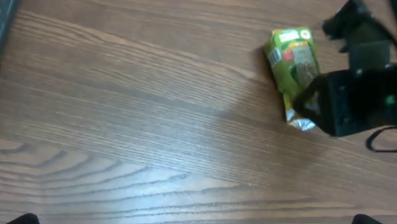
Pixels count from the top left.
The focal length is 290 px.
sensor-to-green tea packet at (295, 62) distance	391 millimetres
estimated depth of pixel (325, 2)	526 millimetres
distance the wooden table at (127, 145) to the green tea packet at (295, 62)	242 millimetres
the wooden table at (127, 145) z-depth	336 millimetres
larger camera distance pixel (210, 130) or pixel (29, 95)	pixel (210, 130)
